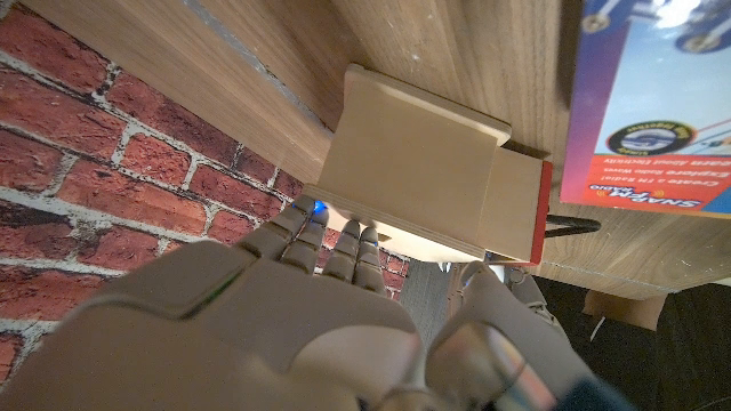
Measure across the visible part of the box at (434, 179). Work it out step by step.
True size: about 19.2 cm
Endpoints: (332, 141), (543, 221)
Size in the image = sqrt((543 - 332)^2 + (221 - 141)^2) = 226 px
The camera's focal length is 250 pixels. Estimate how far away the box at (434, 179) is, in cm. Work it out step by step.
Distance = focal length * true size / size in the image = 250 * 19.2 / 226 = 21.2 cm
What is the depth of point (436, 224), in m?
0.198
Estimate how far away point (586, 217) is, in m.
0.324
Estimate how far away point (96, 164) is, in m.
0.350
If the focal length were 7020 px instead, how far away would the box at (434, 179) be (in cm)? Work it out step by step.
Distance = focal length * true size / size in the image = 7020 * 19.2 / 226 = 596.4 cm
